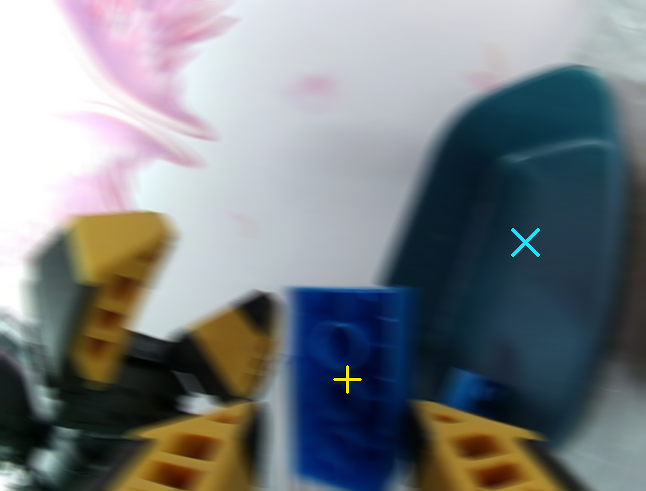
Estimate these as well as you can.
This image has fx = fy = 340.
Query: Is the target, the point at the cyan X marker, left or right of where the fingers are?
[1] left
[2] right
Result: [2]
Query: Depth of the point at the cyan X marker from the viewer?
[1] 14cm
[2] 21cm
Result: [2]
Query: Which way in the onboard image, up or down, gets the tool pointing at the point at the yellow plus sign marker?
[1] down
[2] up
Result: [2]
